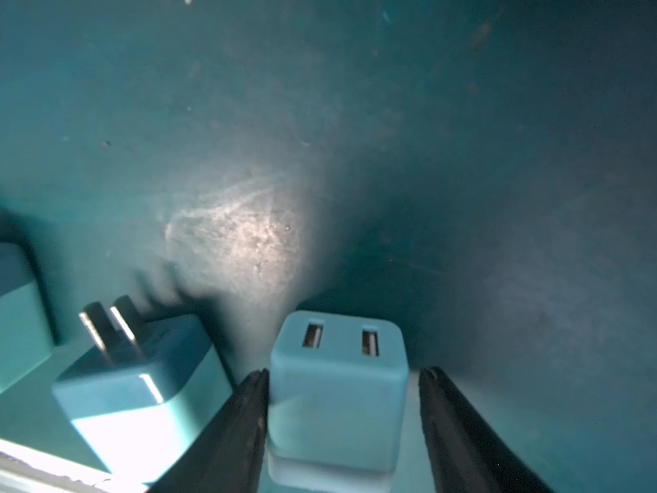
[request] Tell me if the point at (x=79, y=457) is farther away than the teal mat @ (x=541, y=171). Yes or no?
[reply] Yes
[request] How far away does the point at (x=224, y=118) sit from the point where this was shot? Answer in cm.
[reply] 8.5 cm.
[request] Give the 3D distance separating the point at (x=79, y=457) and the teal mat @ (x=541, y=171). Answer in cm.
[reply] I'd say 22.5 cm.
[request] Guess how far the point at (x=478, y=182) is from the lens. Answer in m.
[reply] I'd estimate 0.084 m.
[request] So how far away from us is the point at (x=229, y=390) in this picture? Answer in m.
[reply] 0.111 m or so.
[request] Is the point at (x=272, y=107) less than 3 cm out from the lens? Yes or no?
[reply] No
